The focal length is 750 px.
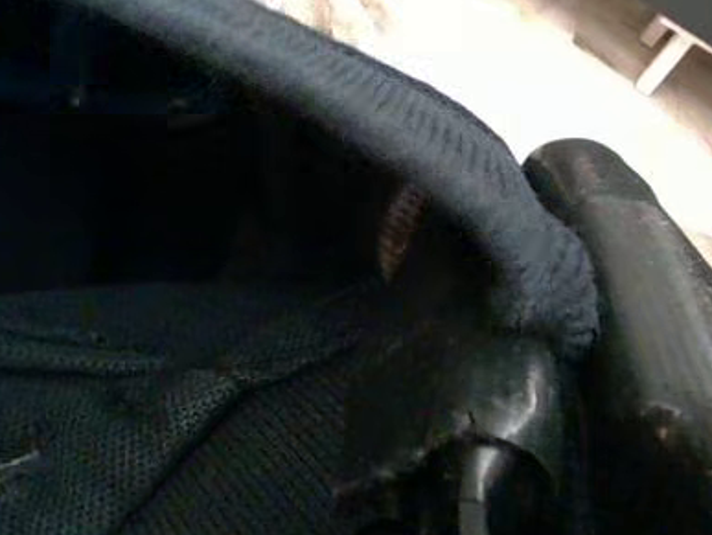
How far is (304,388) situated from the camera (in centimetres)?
8.3

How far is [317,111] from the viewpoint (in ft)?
0.18

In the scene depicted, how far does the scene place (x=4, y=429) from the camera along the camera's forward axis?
0.09 metres

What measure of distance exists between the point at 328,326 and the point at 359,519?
35 mm

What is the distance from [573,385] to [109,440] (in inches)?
2.08

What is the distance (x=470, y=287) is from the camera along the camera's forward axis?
0.06 metres

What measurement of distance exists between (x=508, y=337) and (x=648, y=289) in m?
0.01

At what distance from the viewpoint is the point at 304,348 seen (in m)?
0.09

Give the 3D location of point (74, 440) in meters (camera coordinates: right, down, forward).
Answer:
(-0.031, 0.019, 0.086)

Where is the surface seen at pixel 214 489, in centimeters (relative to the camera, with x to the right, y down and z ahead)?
(-1.4, 2.2, 7.9)

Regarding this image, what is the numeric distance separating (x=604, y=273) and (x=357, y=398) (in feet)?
0.07

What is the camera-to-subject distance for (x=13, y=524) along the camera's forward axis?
0.08 metres

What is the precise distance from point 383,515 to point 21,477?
0.05 m

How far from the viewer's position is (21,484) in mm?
84

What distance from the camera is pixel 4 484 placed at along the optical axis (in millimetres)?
85

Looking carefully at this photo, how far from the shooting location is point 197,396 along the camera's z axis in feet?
0.28

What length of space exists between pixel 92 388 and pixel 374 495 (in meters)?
0.05

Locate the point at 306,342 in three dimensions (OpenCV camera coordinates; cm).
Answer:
(-0.6, 0.9, 8.7)
